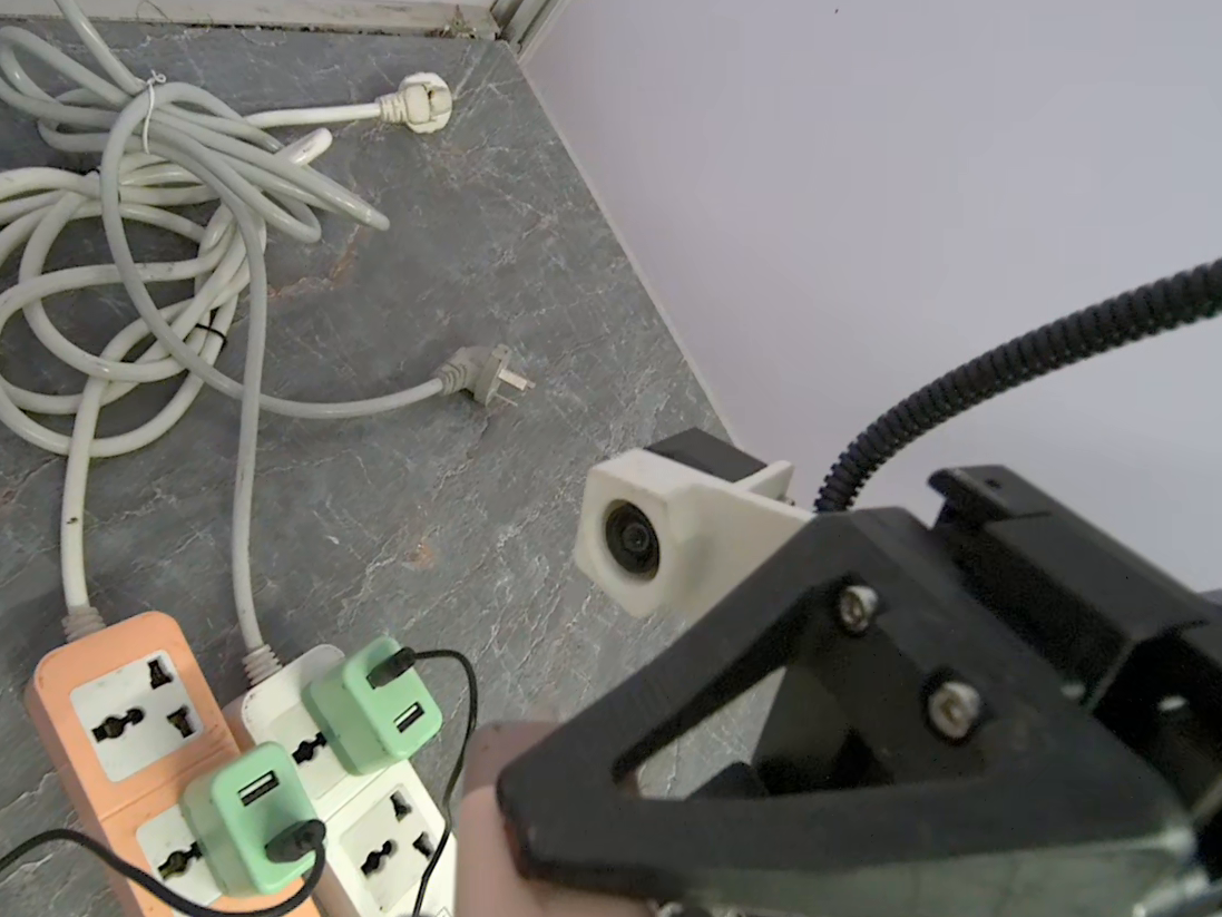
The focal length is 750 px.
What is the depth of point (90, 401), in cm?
30.7
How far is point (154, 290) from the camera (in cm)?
35.2
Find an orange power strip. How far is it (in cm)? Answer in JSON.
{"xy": [118, 695], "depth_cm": 26.6}
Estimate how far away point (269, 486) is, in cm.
36.0
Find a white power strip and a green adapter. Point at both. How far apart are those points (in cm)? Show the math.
White power strip: at (378, 811), depth ~ 30.6 cm
Green adapter: at (370, 700), depth ~ 27.2 cm
Gap in the image plane ~ 5.0 cm
Depth gap = 30.6 - 27.2 = 3.4 cm
Distance = sqrt(gap in the image plane**2 + depth gap**2) = sqrt(5.0**2 + 3.4**2) = 6.0 cm
